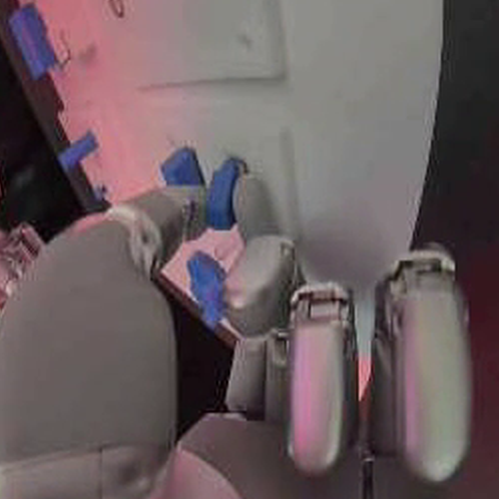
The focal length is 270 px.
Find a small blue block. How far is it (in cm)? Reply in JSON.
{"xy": [183, 169], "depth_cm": 14.1}
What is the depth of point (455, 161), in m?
0.06
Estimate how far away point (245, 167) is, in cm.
12.3
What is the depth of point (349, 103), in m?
0.08
